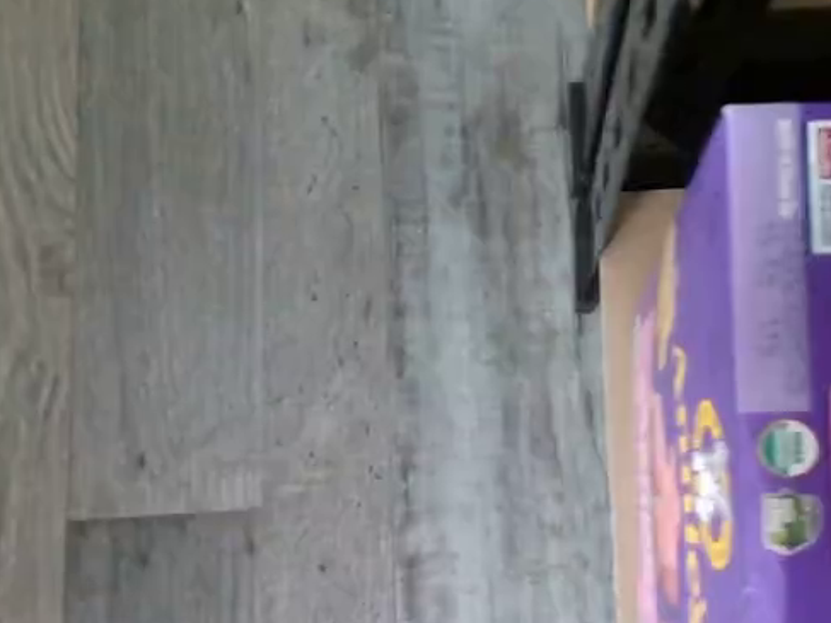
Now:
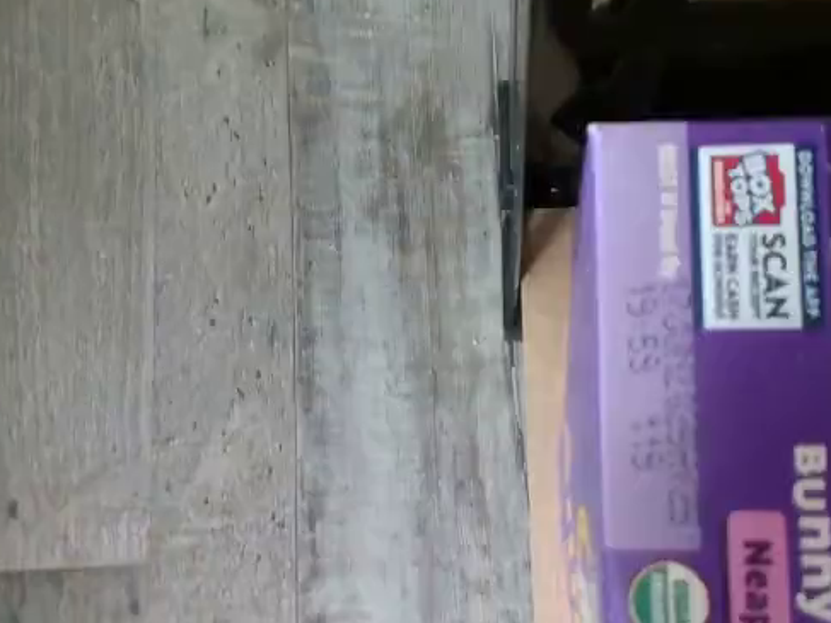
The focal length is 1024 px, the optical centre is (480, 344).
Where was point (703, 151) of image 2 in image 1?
[811, 124]
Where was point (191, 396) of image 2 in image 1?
[297, 363]
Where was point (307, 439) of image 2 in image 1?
[400, 401]
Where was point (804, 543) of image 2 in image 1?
out of view
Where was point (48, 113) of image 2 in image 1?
[167, 112]
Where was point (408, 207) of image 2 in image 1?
[487, 196]
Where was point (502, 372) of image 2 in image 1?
[572, 341]
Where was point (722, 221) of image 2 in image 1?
[826, 175]
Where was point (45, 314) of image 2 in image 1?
[167, 290]
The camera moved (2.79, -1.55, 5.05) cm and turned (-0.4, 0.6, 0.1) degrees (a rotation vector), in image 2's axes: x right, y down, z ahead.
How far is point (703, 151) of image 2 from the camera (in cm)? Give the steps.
In image 1: (811, 124)
Lens distortion: small
Without the rotation = (811, 124) rotated by (0.4, -0.6, -0.1) degrees = (799, 117)
Disparity in x = 799 - 703 = 96 px
Pixels from centre = 799 - 480 = 319 px
Depth = (focal length · move right - pixels from centre · move ahead) / disparity = (1024 · 2.79 - 319 · 5.05) / 96 = (2856.96 - 1610.95) / 96 = 1246.01 / 96 = 13.0 cm
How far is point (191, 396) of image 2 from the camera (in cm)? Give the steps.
In image 1: (297, 363)
Lens distortion: small
Without the rotation = (297, 363) rotated by (0.4, -0.6, -0.1) degrees = (286, 356)
Disparity in x = 286 - 191 = 95 px
Pixels from centre = 286 - 480 = -194 px
Depth = (focal length · move right - pixels from centre · move ahead) / disparity = (1024 · 2.79 - (-194) · 5.05) / 95 = (2856.96 - (-979.7)) / 95 = 3836.66 / 95 = 40.4 cm
